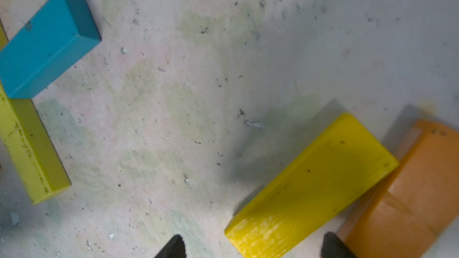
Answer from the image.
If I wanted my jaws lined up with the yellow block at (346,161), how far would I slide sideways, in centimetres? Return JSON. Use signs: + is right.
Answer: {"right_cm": 4.5}
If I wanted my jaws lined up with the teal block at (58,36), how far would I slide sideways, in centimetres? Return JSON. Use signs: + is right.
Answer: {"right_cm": -12.9}
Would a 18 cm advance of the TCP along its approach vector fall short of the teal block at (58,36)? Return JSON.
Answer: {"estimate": false}
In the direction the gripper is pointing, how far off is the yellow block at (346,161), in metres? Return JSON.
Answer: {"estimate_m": 0.014}
